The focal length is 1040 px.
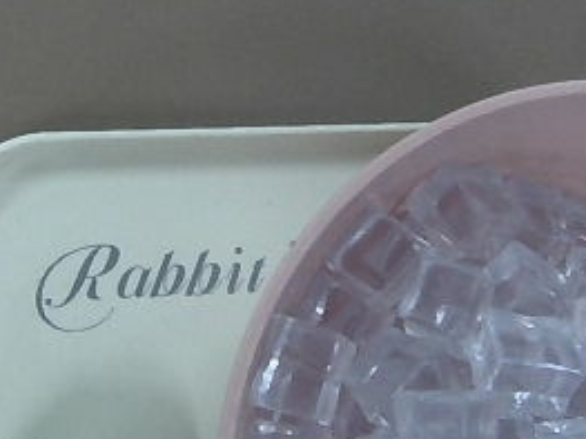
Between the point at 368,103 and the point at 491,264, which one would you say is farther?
the point at 368,103

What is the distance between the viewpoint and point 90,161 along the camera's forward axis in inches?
13.27

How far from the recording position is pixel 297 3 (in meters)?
0.352

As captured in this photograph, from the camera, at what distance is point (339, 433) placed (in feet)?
0.913

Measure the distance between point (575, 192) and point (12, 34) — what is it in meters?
0.189

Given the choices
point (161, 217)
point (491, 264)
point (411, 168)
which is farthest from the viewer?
point (161, 217)

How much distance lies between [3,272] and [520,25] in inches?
7.65

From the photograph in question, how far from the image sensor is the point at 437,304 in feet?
0.942

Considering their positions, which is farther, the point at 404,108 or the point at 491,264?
the point at 404,108

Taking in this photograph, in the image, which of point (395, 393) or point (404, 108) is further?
point (404, 108)

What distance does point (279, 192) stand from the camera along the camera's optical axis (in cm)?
34.6

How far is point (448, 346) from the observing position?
285 mm

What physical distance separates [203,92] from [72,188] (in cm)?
5.4

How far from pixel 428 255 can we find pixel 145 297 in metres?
0.100

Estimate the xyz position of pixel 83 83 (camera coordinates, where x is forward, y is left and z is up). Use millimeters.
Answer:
(341, 69, 45)

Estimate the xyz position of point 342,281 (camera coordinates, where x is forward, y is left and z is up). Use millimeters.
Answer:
(284, -13, -17)

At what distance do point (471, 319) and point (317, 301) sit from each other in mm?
43

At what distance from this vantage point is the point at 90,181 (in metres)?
0.339

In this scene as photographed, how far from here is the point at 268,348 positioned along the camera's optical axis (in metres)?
0.265

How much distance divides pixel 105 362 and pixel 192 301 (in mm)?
33

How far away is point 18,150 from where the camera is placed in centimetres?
32.9

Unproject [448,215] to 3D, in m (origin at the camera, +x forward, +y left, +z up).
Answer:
(0.292, -0.044, 0.001)

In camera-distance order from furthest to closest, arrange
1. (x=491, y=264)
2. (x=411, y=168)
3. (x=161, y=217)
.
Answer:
(x=161, y=217) → (x=491, y=264) → (x=411, y=168)
